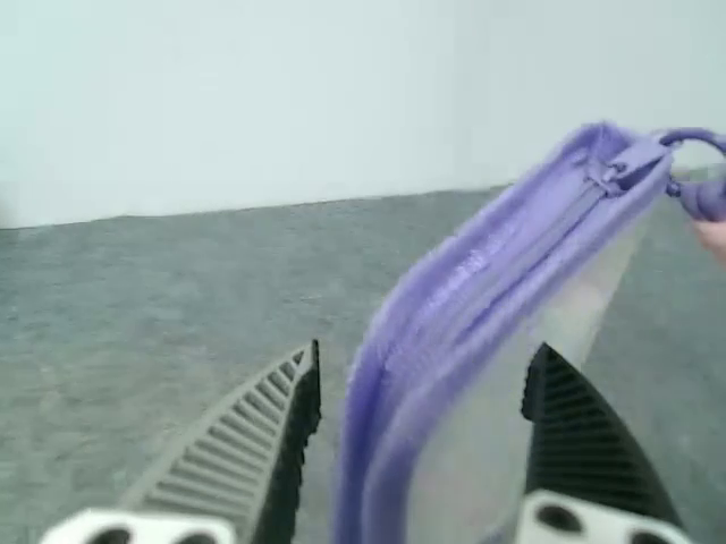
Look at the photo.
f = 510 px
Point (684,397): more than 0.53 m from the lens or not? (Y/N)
N

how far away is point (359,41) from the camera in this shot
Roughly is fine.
~0.45 m

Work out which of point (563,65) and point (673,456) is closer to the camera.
point (673,456)

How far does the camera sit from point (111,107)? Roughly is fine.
~0.43 m

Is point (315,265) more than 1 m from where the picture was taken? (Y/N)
N

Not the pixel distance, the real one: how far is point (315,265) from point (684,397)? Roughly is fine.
~0.29 m

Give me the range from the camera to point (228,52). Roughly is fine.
~0.43 m

